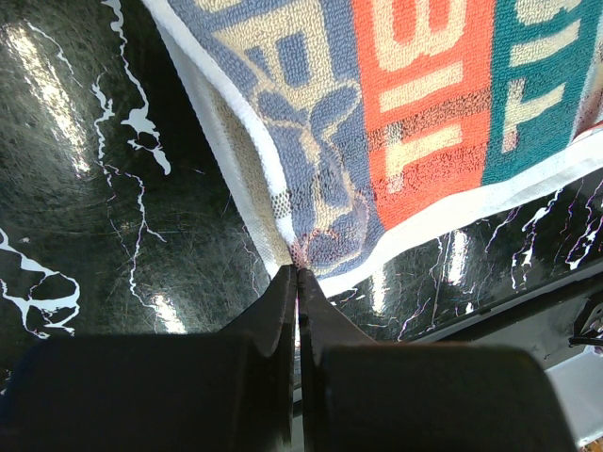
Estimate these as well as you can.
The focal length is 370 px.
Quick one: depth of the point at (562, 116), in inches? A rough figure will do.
7 in

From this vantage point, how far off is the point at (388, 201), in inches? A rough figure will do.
7 in

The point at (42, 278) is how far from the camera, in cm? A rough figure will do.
15 cm

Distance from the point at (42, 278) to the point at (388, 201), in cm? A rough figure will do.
15 cm

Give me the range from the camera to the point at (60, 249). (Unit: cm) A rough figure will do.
14 cm

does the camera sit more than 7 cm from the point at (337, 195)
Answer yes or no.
yes

